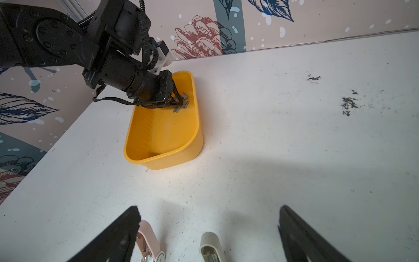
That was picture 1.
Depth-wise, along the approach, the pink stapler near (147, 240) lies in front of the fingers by 5.5 centimetres.
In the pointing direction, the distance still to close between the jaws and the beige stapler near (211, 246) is 3.2 centimetres.
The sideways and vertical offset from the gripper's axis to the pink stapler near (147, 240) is 8.3 centimetres to the left and 13.2 centimetres down.
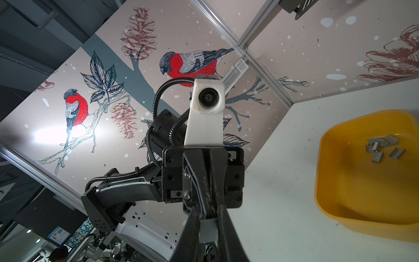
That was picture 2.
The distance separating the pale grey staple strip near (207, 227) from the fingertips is 0.7 centimetres.
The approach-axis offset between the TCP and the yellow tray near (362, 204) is 13.9 centimetres.
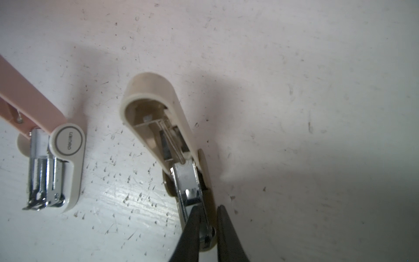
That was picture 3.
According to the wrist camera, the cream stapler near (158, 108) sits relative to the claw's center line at 6.5 centimetres up.
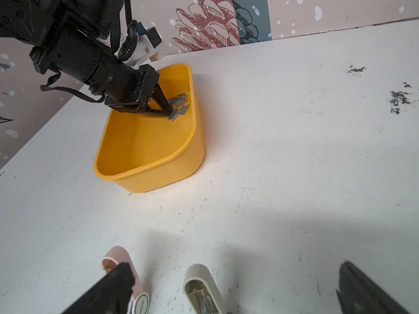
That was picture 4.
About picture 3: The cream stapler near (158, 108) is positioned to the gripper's left.
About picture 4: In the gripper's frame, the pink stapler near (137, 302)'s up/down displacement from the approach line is 14.6 centimetres down.
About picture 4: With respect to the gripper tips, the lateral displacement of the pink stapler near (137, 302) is 10.2 centimetres to the left.
